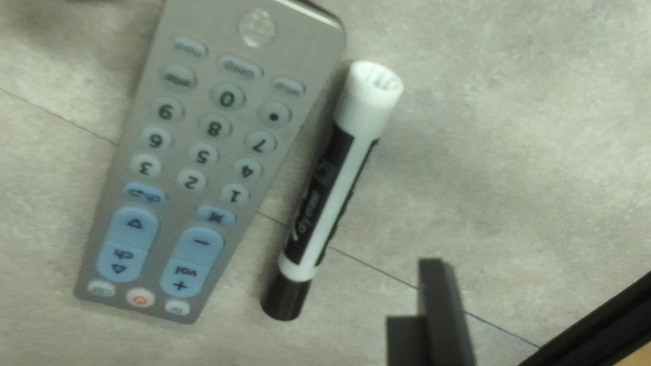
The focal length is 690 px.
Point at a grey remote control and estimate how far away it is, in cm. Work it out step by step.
Location: (245, 46)
Edges: (126, 122), (276, 170)
Size in pixels = sqrt((276 - 126)^2 + (170 - 122)^2) = 157 px
Real size: about 4.7 cm
Depth = focal length * real size / size in pixels = 690 * 4.7 / 157 = 20.7 cm
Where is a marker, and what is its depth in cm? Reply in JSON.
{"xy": [373, 87], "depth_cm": 21.6}
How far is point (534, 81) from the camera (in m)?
0.24
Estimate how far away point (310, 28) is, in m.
0.19
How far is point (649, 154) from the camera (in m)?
0.27
